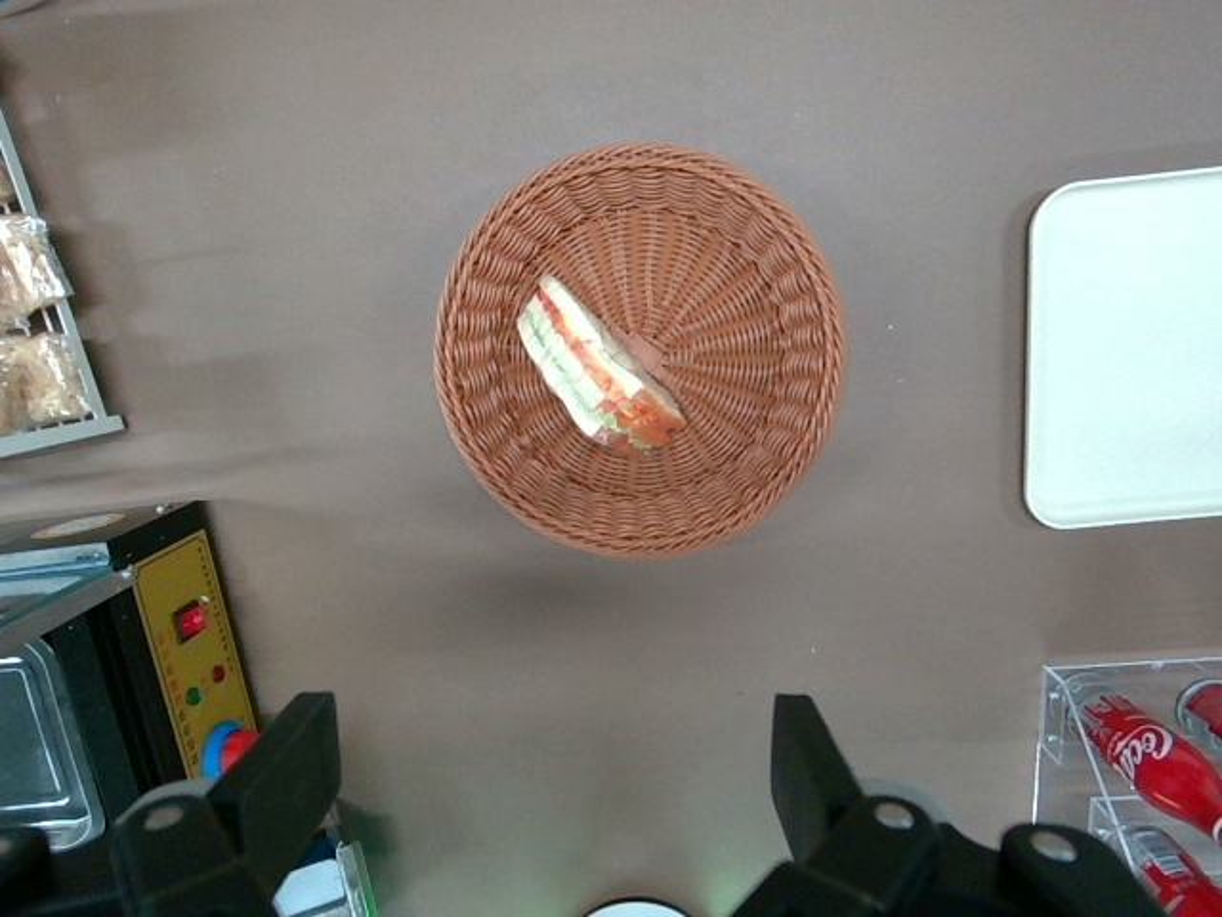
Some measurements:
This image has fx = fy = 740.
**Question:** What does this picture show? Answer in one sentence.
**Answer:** A robot gripper's view looks down on a grey-brown surface with a sandwich in a round wicker basket, surrounded by a pale tray, red bottles in a clear container, a toy-like oven and a rack of wrapped items.

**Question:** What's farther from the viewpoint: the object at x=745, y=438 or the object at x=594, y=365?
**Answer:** The object at x=745, y=438 is farther.

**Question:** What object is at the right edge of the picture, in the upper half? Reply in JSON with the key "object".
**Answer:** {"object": "pale rectangular tray"}

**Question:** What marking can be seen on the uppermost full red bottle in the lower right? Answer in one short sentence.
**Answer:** It has white, flowing Coca-Cola script lettering.

